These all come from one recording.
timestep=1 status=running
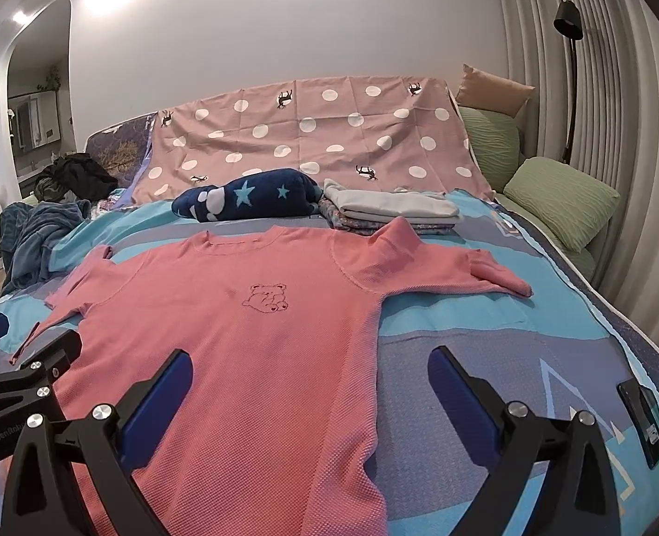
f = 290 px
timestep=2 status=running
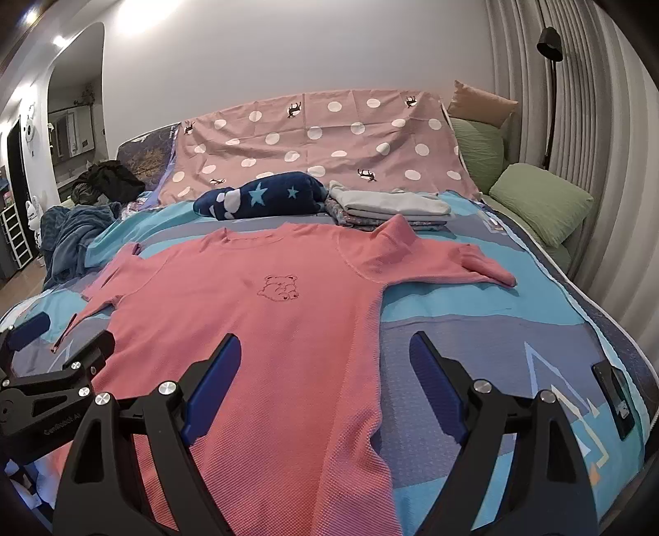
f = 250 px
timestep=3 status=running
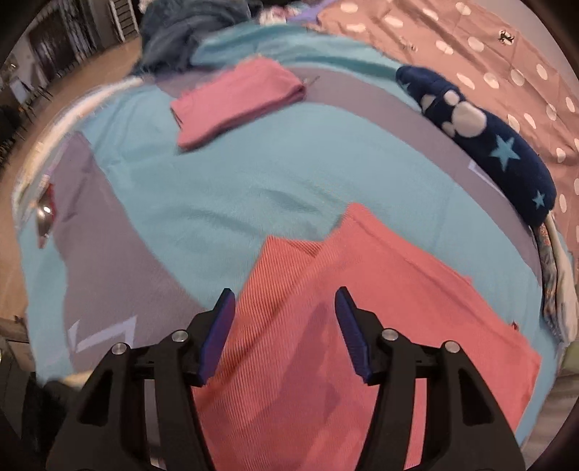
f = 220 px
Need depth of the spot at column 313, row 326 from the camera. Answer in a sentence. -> The camera's distance to the spot at column 313, row 326 comes out to 13.4 centimetres.
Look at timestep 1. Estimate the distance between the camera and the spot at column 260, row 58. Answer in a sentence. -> The spot at column 260, row 58 appears at a camera distance of 110.8 centimetres.
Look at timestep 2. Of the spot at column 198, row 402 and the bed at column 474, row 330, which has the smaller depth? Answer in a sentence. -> For the spot at column 198, row 402 versus the bed at column 474, row 330, closer to the camera is the spot at column 198, row 402.
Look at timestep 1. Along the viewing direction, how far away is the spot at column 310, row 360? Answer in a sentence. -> The z-distance from the camera to the spot at column 310, row 360 is 23.8 centimetres.
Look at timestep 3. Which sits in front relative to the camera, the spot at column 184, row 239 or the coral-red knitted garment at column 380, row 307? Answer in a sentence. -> Out of the spot at column 184, row 239 and the coral-red knitted garment at column 380, row 307, closest to the camera is the coral-red knitted garment at column 380, row 307.
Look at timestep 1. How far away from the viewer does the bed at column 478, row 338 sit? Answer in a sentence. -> The distance between the lens and the bed at column 478, row 338 is 25.8 centimetres.
